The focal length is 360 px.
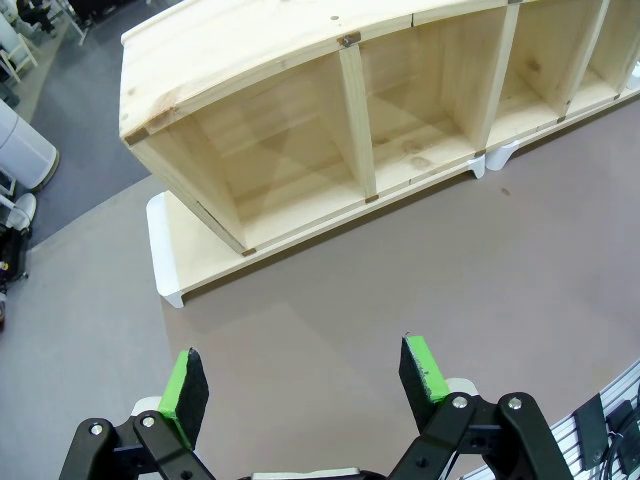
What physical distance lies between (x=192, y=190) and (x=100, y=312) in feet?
5.662

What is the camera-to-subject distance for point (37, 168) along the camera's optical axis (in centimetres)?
205.9

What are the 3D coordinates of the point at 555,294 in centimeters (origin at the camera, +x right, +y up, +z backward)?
(35.1, -7.3, -45.7)

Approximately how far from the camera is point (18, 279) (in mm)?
1889

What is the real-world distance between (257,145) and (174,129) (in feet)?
0.727

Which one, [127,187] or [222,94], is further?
[127,187]

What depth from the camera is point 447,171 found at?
50.4 cm

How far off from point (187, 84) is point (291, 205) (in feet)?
0.908

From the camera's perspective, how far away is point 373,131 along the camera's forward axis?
0.534m

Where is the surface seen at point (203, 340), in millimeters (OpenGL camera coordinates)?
(-181, -149, -534)

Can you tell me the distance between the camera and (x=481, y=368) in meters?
0.443

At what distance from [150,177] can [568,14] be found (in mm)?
2098

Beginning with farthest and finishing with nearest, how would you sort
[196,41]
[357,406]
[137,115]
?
[357,406]
[196,41]
[137,115]

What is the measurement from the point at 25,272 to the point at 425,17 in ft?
8.736

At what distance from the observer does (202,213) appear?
1.295 ft

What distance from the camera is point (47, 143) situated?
2121 mm

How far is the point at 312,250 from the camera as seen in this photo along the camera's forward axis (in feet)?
1.825

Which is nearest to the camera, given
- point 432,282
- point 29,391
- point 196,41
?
point 196,41

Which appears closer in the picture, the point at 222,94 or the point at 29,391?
the point at 222,94

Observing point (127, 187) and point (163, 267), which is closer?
point (163, 267)

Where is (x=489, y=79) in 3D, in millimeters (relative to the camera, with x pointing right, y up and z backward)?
(203, 198, -370)

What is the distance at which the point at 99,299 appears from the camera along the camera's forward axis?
1.709 metres

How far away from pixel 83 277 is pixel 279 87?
1882 mm
